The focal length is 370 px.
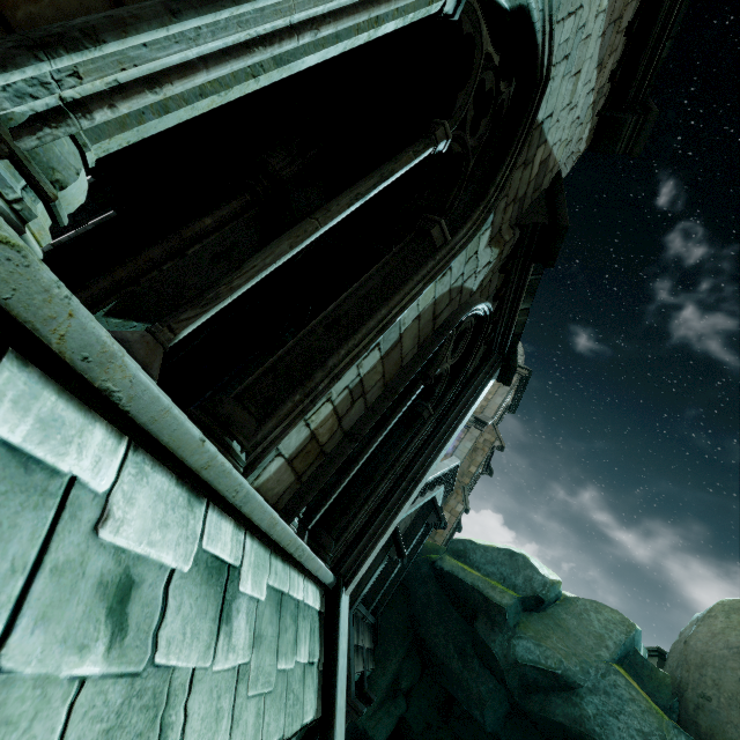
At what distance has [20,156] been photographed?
1003 mm

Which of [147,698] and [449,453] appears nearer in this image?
[147,698]

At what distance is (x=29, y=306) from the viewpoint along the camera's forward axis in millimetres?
1056

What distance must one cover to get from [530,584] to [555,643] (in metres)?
1.66

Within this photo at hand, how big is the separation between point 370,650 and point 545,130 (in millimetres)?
16100

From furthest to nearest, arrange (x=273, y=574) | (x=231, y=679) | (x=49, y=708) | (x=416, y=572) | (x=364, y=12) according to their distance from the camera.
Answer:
(x=416, y=572), (x=273, y=574), (x=231, y=679), (x=364, y=12), (x=49, y=708)

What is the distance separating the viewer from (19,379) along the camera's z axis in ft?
3.71

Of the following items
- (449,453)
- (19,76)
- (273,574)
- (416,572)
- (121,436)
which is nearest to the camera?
(19,76)

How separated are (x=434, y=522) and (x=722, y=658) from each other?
8164mm

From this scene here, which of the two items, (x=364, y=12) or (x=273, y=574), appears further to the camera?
(x=273, y=574)

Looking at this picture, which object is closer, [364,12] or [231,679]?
[364,12]

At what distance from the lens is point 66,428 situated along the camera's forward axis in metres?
1.28

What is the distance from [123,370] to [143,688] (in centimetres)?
136

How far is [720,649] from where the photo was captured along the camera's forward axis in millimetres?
9930

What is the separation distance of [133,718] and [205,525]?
32.5 inches

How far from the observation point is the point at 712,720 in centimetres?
927

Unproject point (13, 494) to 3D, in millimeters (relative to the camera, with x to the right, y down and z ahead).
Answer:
(-1058, 369, 1098)

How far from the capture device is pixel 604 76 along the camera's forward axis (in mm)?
5559

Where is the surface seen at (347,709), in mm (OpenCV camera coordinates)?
(-507, 7631, 8320)

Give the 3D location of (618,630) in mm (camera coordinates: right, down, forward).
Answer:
(7771, 8170, 11594)

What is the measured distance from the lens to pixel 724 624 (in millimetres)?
10516

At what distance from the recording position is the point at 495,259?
197 inches

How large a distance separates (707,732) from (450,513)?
41.2ft
